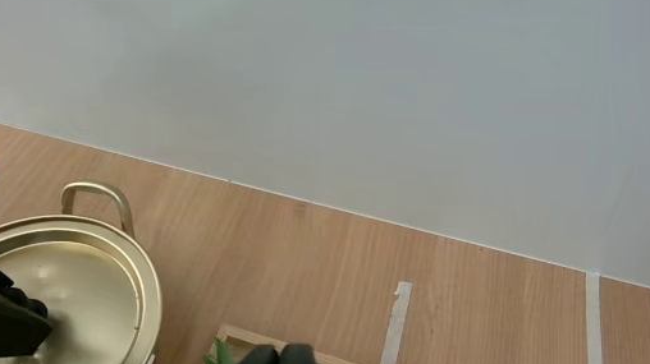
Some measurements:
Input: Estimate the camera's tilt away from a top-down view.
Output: Approximately 40 deg.
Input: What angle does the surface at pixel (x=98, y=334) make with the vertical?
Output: Approximately 85 deg.
